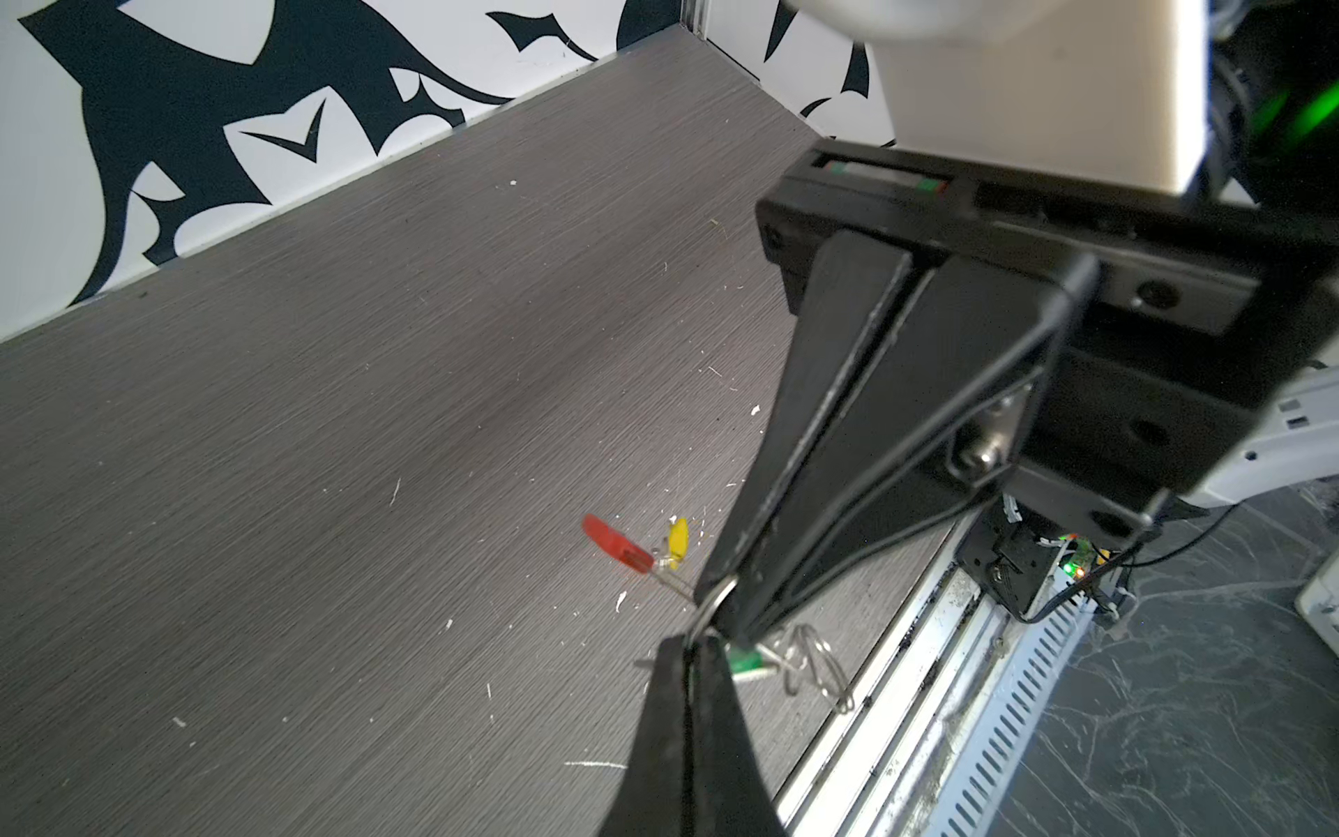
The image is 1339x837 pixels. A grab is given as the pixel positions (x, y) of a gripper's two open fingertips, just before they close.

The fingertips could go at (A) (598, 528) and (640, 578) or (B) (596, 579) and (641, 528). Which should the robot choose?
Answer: B

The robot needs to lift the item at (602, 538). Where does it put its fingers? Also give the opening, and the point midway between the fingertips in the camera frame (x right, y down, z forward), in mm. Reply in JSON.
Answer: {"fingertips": [[603, 573], [629, 530]], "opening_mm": 37, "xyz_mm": [-57, 114, 379]}

